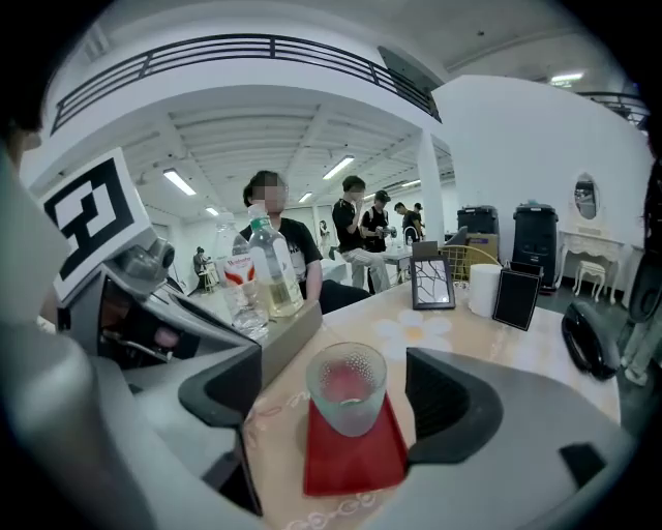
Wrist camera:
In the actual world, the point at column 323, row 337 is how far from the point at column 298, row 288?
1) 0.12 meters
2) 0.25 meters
1
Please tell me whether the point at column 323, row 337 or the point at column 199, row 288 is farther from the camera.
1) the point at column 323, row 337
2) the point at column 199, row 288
2
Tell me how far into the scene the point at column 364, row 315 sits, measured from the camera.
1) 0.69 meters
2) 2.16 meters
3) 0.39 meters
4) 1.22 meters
3
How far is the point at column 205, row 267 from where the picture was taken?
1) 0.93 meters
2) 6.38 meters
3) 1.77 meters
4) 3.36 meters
4
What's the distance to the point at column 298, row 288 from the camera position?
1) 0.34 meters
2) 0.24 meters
1
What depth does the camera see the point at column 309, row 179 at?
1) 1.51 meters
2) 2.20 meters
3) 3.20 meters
3
